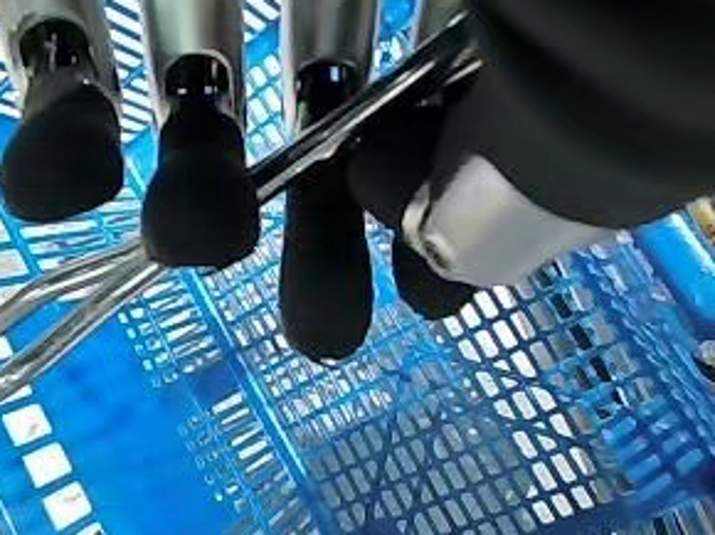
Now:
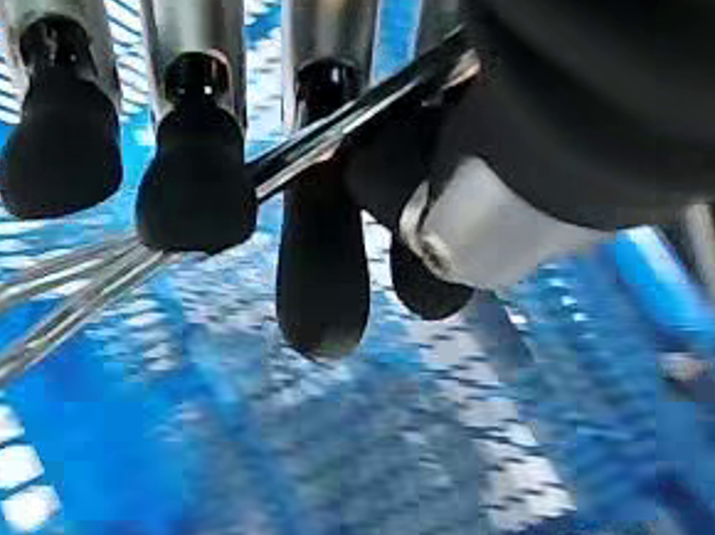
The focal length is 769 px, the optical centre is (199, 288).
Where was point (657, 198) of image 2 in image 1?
on the gripper
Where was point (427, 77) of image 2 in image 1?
on the gripper
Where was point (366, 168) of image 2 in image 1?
on the gripper
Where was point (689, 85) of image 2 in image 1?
on the gripper
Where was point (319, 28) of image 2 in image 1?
on the gripper
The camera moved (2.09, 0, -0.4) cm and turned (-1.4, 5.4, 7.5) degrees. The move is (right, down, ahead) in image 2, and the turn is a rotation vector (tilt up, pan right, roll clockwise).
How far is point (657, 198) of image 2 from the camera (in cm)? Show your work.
Match in image 1: it moves with the camera, so can't triangulate
Depth ≈ 7.5 cm
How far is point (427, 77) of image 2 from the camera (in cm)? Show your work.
Match in image 1: it moves with the camera, so can't triangulate
Depth ≈ 11.8 cm
